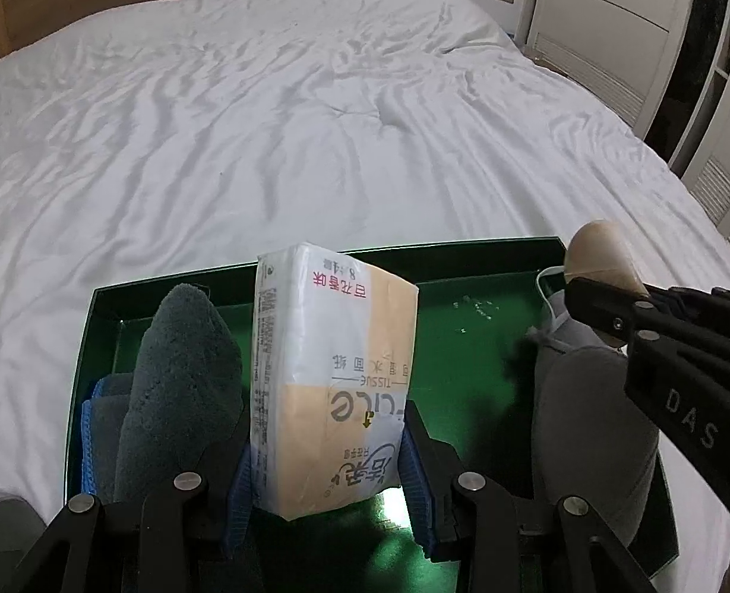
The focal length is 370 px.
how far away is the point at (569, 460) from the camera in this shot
13.5 centimetres, roughly.
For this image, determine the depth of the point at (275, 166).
The point at (275, 166) sits about 27.9 centimetres away.
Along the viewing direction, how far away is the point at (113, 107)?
It's 37.2 centimetres away.
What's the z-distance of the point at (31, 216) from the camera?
About 22.4 centimetres.
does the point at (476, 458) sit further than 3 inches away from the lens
Yes
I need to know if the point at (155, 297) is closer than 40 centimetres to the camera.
Yes
